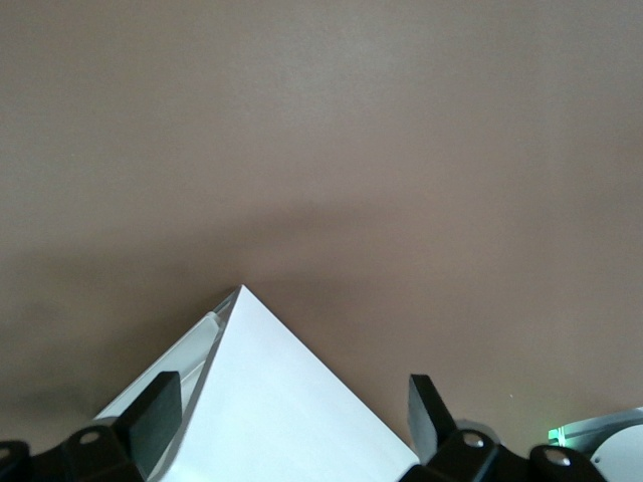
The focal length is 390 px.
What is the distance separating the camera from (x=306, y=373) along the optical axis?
42.5cm

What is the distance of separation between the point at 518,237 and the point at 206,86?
15.65 inches

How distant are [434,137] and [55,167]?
414mm

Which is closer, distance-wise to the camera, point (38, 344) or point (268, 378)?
point (268, 378)

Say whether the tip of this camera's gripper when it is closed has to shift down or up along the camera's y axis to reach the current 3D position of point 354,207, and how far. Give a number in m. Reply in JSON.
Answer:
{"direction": "up", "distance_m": 0.100}

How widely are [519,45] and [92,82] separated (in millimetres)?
450

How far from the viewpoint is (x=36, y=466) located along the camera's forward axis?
0.334 ft

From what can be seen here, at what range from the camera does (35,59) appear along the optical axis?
38.7 cm

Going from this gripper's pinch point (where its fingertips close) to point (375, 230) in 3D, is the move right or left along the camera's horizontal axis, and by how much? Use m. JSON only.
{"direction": "right", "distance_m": 0.071}

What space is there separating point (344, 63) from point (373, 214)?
16.5 centimetres

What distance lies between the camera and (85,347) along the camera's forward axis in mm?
469

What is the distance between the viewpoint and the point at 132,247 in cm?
44.2

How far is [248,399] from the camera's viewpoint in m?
0.30

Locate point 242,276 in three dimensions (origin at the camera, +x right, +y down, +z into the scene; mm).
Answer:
(-96, 40, 460)

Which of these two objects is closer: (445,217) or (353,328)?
(445,217)

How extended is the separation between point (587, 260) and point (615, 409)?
24.1cm

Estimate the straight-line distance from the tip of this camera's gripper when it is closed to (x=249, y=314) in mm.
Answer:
259

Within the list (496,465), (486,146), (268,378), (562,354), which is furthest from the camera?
(562,354)

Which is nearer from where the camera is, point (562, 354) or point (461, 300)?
point (461, 300)

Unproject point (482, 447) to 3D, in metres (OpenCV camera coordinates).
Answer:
(0.041, 0.054, 0.101)

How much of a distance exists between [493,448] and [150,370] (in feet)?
1.25

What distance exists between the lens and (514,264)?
48.0cm

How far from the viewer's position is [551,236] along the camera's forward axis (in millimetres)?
473

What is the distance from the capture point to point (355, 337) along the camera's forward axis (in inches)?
19.30

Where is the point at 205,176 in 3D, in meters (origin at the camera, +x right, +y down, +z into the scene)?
(-0.130, -0.073, 0.427)

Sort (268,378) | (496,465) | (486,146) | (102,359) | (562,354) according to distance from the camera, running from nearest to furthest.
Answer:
(496,465) < (268,378) < (486,146) < (102,359) < (562,354)

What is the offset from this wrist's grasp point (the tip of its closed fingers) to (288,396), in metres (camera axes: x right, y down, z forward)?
(-0.021, 0.079, 0.187)
